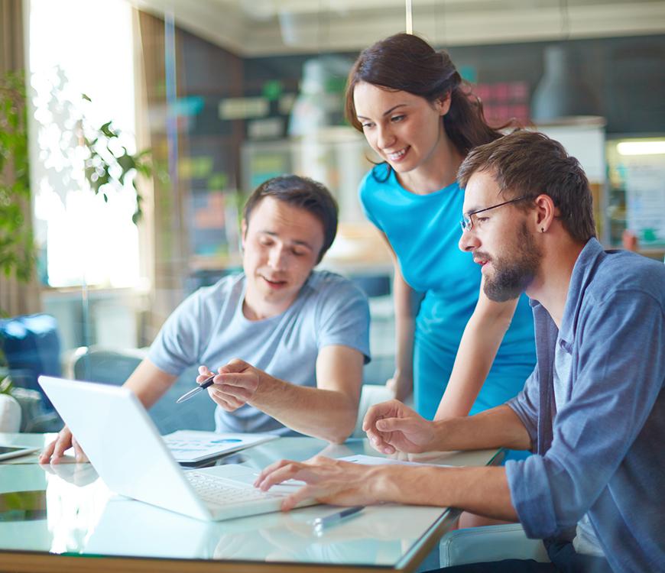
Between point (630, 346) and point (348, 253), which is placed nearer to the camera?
point (630, 346)

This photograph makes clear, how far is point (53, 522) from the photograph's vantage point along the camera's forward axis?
1174 mm

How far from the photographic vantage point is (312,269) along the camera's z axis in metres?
2.05

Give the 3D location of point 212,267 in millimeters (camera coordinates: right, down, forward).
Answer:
(-783, -128, 5703)

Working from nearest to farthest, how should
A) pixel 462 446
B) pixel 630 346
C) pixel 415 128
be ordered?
pixel 630 346 → pixel 462 446 → pixel 415 128

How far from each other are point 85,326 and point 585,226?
344 cm

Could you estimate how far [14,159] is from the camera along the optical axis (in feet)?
12.0

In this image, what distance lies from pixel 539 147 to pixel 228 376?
2.08 ft

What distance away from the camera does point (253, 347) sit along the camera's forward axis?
6.64ft

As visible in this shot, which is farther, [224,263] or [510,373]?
[224,263]

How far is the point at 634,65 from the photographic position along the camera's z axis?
4.90m

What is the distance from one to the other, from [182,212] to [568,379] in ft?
15.8

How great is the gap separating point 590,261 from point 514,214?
150 millimetres

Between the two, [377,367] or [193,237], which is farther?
[193,237]

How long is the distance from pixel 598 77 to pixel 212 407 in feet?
11.8

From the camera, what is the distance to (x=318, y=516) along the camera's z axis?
3.74 feet

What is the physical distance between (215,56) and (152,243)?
1.32m

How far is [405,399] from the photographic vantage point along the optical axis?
2348mm

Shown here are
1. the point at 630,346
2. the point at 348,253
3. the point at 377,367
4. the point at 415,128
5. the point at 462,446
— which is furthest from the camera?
the point at 348,253

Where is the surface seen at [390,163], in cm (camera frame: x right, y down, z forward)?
(13, -28, 198)

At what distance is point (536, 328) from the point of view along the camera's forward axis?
149 cm

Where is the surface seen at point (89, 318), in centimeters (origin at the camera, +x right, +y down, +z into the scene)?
(-136, 18, 489)

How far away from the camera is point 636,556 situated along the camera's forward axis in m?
1.21
